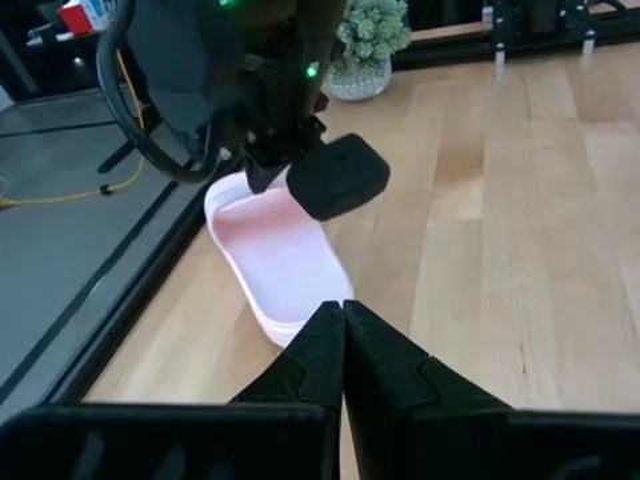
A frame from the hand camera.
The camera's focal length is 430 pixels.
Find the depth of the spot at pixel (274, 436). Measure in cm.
3.4

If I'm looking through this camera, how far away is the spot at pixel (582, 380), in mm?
266

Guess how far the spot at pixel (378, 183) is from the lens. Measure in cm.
29.2

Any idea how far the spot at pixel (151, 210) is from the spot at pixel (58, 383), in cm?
212.1

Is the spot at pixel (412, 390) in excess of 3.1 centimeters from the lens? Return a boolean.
true

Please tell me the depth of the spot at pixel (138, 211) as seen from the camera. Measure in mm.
2333

